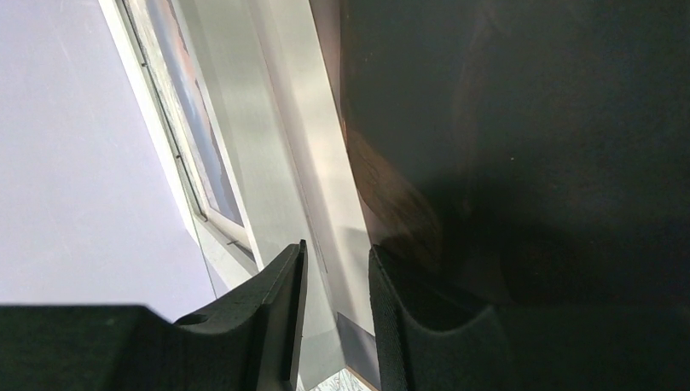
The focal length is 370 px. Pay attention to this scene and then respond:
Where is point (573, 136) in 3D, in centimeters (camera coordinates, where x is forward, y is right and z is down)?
(7.0, 4.3, -1.1)

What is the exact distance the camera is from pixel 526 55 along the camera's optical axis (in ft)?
0.236

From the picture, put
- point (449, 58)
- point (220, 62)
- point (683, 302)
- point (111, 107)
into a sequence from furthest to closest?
point (111, 107) → point (220, 62) → point (449, 58) → point (683, 302)

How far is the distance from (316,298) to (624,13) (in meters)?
0.150

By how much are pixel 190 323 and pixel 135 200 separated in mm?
519

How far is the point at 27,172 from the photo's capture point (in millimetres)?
447

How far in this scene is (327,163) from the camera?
0.153 meters

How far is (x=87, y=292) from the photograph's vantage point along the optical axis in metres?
0.487

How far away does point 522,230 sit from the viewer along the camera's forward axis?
0.283 ft

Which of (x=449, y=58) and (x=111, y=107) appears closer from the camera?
(x=449, y=58)

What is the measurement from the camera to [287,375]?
10.9cm

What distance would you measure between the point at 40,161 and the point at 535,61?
1.863 feet

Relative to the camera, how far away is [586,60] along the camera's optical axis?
6.4cm

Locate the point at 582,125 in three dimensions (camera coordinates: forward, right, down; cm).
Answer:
(6.8, 4.4, -1.3)

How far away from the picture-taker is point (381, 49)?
0.346ft

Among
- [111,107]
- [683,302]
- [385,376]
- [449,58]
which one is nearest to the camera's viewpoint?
[683,302]

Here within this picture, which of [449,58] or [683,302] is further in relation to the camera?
[449,58]

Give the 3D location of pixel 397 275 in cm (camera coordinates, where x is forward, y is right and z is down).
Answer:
(10.4, 1.5, 2.3)

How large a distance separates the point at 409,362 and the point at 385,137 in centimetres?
7.0

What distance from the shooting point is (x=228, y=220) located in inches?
14.82

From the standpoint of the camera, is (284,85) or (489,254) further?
(284,85)

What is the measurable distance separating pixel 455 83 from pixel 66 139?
0.542 meters

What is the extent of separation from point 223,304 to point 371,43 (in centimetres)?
8.2
